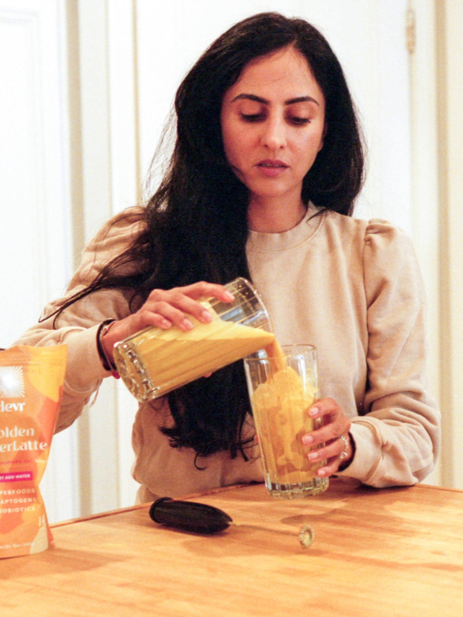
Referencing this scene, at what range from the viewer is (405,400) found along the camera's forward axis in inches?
54.3

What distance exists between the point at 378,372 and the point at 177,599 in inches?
30.7

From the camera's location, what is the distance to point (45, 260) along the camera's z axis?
92.8 inches

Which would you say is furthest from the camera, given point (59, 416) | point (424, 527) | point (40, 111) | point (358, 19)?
point (358, 19)

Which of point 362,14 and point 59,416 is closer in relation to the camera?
point 59,416

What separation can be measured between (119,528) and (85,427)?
1.39 metres

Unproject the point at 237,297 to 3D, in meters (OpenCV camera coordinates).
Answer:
(0.01, -0.01, 0.96)

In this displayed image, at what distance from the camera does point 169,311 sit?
0.94m

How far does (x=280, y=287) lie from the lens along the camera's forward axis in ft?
4.87

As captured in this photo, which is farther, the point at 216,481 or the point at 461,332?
the point at 461,332

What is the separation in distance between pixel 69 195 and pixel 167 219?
98 centimetres

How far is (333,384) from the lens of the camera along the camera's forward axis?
1420mm

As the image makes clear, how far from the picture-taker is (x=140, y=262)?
147 cm

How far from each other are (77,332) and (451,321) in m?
1.90

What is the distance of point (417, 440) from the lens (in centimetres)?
132

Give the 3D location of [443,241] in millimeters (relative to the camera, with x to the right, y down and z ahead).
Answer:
(776, -248, 2895)

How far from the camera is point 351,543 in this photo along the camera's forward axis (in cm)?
90

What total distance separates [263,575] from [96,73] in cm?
186

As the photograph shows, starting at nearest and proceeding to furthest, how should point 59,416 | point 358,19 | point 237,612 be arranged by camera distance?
1. point 237,612
2. point 59,416
3. point 358,19

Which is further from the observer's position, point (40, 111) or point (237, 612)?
point (40, 111)

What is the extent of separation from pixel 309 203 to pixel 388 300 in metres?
0.28

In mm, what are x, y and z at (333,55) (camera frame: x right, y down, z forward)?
(194, -483, 1507)

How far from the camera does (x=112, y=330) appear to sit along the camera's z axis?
114cm
